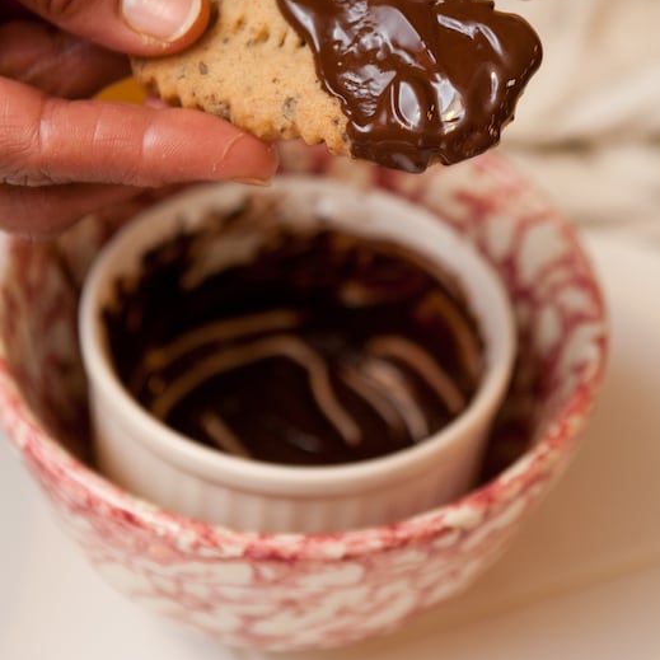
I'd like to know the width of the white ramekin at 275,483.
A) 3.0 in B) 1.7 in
A)
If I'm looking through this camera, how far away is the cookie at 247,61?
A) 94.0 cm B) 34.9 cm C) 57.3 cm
B)
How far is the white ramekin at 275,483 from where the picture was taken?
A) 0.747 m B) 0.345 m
B)
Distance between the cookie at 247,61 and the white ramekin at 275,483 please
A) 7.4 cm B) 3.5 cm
A)
